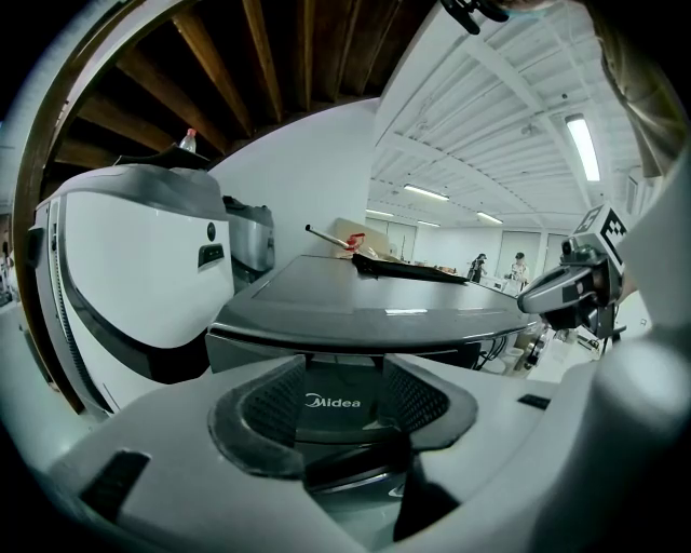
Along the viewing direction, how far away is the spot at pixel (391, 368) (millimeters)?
86 millimeters.
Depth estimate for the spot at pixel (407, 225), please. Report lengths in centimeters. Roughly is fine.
491 centimeters.
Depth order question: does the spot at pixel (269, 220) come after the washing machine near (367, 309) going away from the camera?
Yes.
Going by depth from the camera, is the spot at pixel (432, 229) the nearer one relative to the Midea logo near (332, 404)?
No.
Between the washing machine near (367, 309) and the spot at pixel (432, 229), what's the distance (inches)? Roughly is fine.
242 inches.
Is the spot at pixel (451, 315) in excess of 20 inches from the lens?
No.
